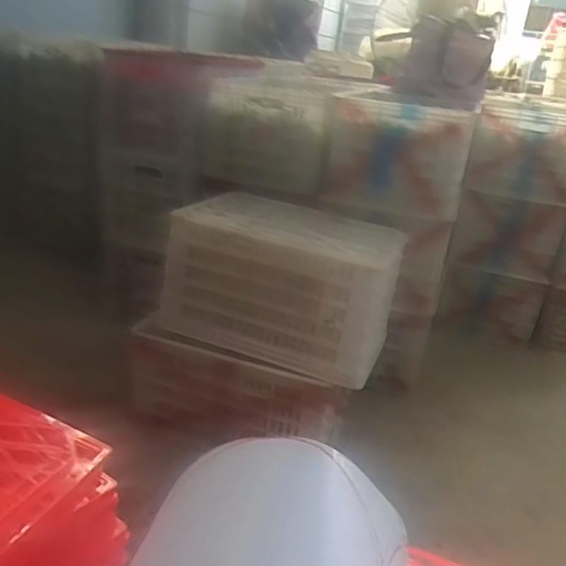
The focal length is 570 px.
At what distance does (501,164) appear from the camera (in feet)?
7.388

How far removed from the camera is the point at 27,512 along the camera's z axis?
533 millimetres

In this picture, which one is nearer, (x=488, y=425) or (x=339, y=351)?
(x=339, y=351)

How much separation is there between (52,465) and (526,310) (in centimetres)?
220.0

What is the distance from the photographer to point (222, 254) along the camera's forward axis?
1469 mm

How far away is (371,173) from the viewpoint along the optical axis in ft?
6.067

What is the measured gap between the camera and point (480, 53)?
2011 mm

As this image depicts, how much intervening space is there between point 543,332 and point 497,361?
0.903 feet

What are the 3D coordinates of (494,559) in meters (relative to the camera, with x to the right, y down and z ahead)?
(0.467, 0.608, 1.250)

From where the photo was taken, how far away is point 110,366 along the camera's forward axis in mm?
1807

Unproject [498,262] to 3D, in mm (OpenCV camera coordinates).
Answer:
(932, -90, 2457)

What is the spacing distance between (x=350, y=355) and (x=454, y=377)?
0.949m

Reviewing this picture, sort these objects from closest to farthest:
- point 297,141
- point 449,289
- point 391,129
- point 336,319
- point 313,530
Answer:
point 313,530 → point 336,319 → point 391,129 → point 297,141 → point 449,289

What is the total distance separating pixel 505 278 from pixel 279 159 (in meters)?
1.060

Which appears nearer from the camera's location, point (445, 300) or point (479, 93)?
point (479, 93)

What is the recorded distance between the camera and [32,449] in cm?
63.8

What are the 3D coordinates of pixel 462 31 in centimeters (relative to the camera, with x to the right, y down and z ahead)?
(63.6, -89.2, 201.5)

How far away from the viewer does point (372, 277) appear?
1287mm

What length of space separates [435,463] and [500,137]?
1.261 m

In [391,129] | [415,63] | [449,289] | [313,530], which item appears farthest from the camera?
[449,289]

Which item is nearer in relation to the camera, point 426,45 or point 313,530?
point 313,530

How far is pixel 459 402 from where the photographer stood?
79.00 inches

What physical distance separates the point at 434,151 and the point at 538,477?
105.5 centimetres
